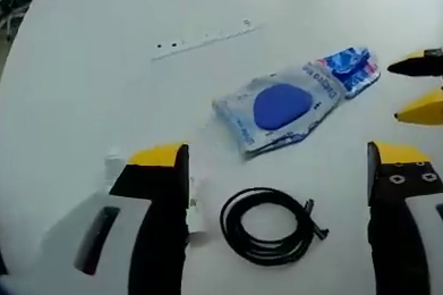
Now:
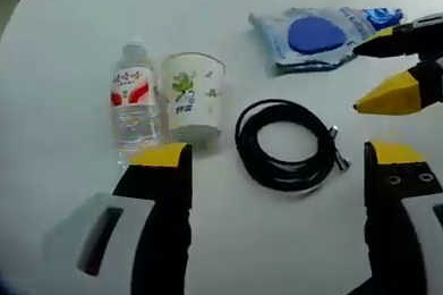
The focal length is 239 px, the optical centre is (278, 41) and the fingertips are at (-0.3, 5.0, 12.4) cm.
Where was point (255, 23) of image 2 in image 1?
[218, 110]
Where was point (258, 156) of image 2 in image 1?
[244, 239]
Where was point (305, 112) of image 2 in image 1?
[280, 194]
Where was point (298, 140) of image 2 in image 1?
[278, 219]
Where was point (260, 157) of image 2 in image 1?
[245, 240]
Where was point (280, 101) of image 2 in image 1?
[255, 189]
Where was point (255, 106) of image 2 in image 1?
[234, 197]
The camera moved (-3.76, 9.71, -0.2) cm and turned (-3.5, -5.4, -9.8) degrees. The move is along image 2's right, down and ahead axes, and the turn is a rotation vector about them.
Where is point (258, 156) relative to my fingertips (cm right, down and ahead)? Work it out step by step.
Match in image 1: (244, 239)
Lens distortion: too large to triangulate
Estimated depth: about 23.0 cm
Right of the camera: about -2.1 cm
Down from the camera: about 12.1 cm
From the fingertips = (right, down, depth) - fingertips = (-2.1, 12.1, 23.0) - (-0.3, 5.0, 12.4) = (-1.8, 7.1, 10.6) cm
If I closed now, would that point be between the fingertips? no
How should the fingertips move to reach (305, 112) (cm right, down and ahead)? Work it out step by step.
Match in image 1: (280, 194)
Lens distortion: too large to triangulate
Estimated depth: about 27.7 cm
Right of the camera: about 3.2 cm
Down from the camera: about 8.6 cm
From the fingertips = (right, down, depth) - fingertips = (3.2, 8.6, 27.7) - (-0.3, 5.0, 12.4) = (3.5, 3.6, 15.3) cm
If I closed now, would that point be between the fingertips? no
